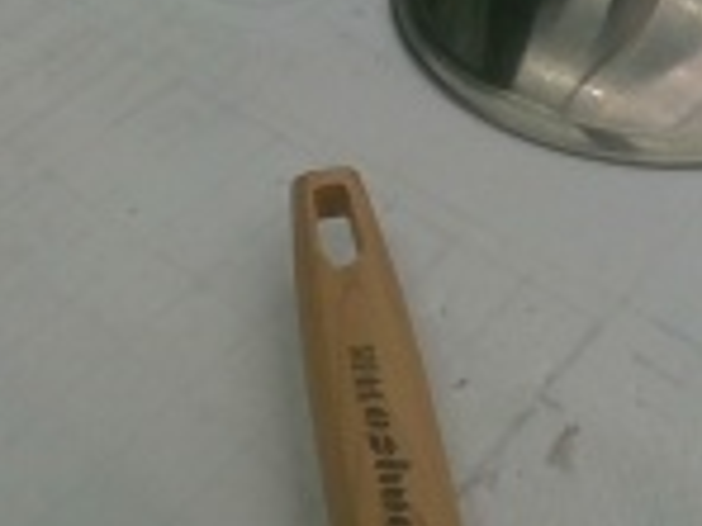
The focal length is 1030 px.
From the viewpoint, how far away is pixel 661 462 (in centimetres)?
20.3

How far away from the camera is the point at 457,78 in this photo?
0.910ft

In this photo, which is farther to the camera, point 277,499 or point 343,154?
point 343,154

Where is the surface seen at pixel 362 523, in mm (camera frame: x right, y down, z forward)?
(2, 43, 176)

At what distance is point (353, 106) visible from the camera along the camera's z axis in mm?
276

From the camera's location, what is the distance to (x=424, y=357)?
222 millimetres

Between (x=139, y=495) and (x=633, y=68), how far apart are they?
0.17 m

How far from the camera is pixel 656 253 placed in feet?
0.78

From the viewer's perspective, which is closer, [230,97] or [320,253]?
[320,253]

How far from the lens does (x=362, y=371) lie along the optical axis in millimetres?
193

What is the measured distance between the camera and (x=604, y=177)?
0.25 metres

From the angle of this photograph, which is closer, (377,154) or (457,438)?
(457,438)

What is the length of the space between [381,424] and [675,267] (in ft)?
0.29

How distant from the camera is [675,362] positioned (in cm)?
21.8

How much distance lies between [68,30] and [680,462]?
0.691 feet

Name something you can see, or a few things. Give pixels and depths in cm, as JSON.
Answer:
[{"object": "handle", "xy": [381, 452], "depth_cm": 18.2}]

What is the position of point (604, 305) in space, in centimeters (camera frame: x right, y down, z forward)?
(5.5, 0.9, 22.8)

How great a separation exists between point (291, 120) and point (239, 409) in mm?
90
